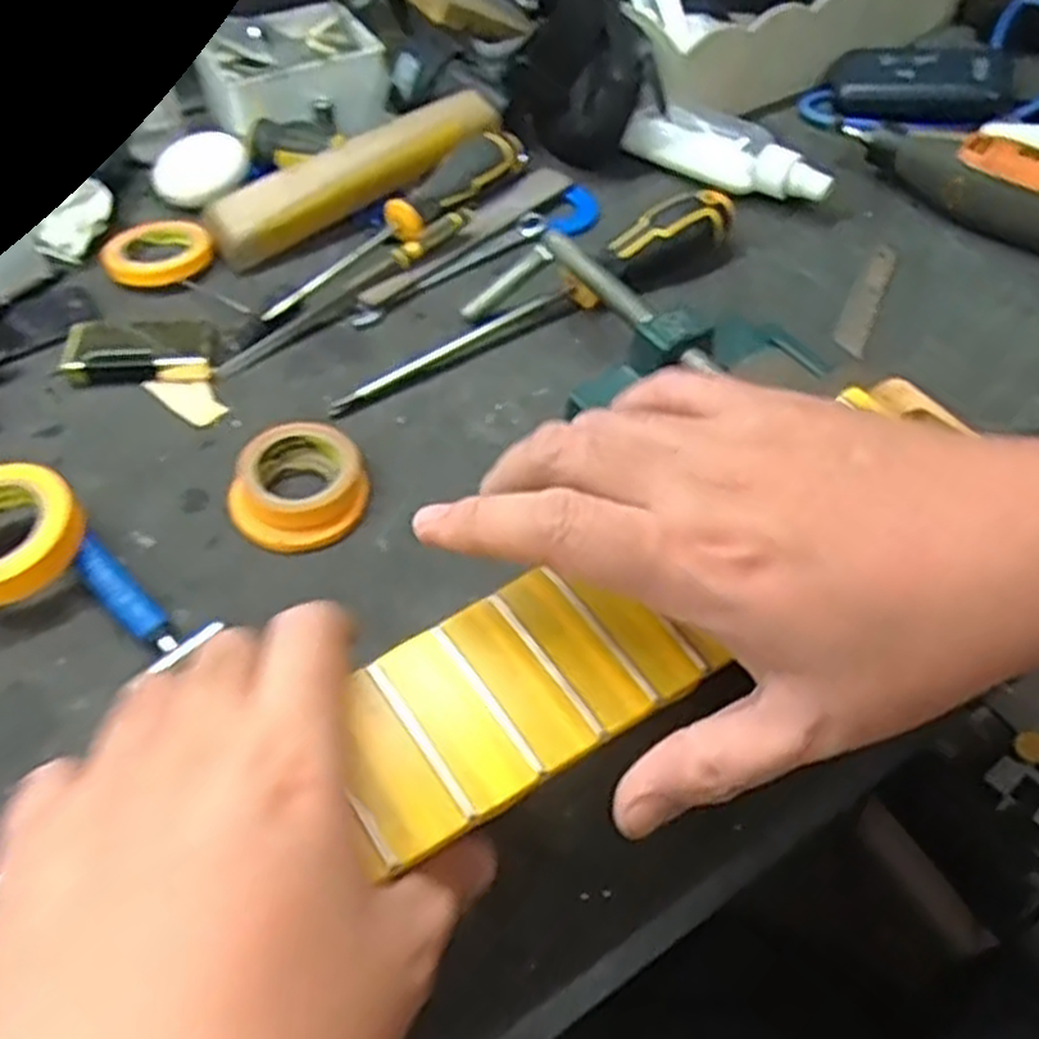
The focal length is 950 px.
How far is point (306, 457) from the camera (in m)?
0.41
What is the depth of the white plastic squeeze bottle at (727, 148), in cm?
58.1
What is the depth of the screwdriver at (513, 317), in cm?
49.5
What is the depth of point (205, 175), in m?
0.56
